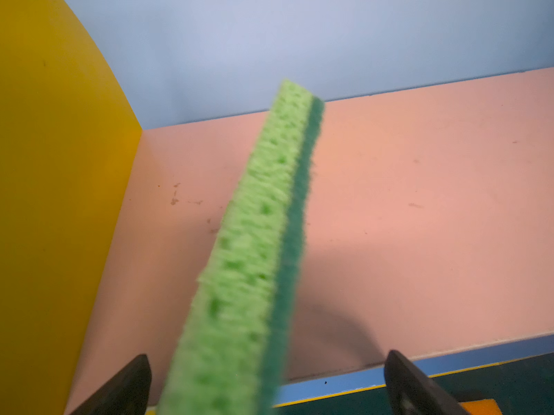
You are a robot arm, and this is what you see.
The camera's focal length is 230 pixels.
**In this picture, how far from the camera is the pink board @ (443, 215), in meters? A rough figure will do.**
~0.14 m

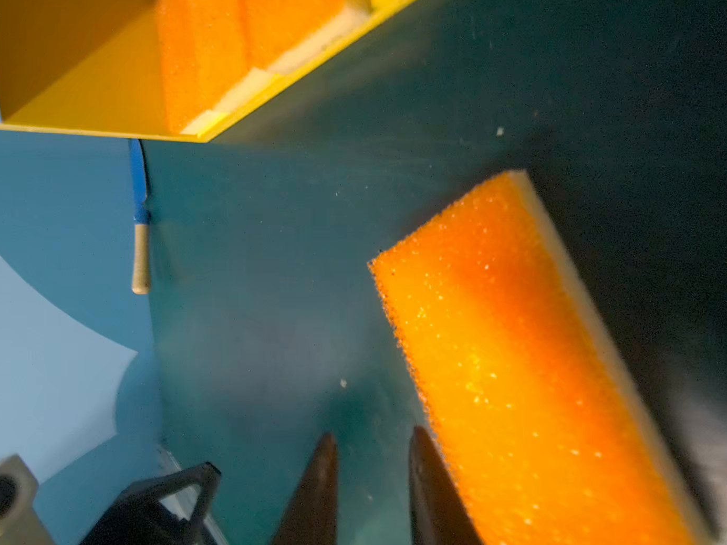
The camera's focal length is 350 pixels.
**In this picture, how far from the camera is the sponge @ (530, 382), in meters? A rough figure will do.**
~0.11 m

